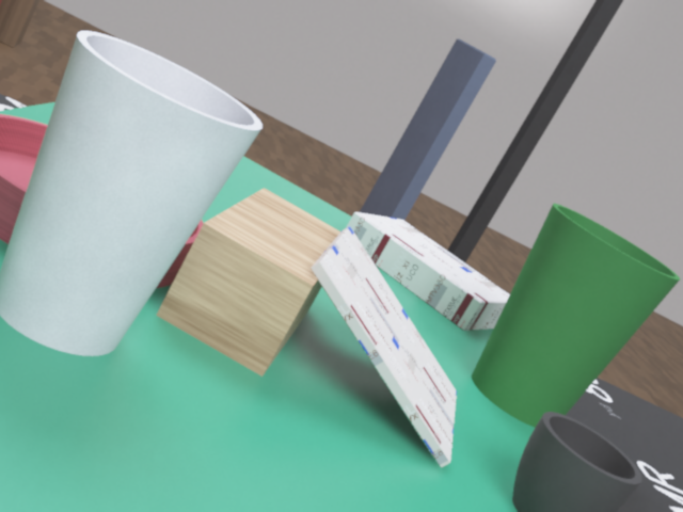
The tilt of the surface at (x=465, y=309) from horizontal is 90 degrees.
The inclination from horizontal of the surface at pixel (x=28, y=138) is 89 degrees.
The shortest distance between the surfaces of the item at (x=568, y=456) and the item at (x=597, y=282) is 74 mm.
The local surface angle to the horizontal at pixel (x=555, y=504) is 76 degrees.
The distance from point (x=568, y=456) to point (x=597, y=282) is 124 mm.
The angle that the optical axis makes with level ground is 14 degrees.
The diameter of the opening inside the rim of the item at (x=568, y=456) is 41 mm.
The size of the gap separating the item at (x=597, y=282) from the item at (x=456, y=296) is 55 mm.
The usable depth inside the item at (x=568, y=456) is 31 mm.
